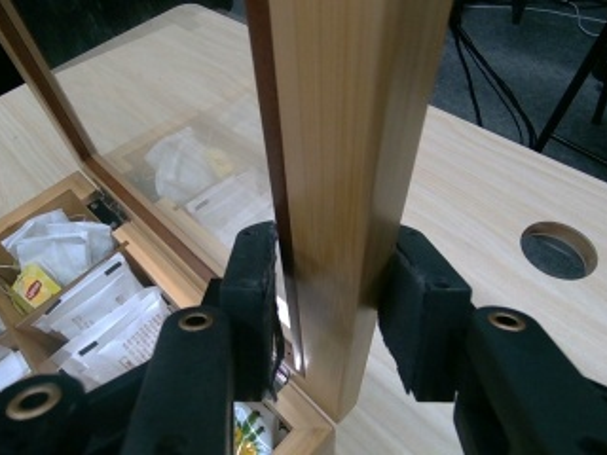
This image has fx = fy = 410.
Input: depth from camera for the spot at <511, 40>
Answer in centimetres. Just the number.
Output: 154.8
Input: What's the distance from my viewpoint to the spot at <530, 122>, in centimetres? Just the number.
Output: 128.6
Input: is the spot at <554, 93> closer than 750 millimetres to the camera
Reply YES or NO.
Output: NO
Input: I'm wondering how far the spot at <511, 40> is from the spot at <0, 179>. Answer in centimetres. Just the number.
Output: 170.6
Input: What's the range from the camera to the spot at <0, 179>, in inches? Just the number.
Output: 14.9
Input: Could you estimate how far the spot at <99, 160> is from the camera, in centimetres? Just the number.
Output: 26.3
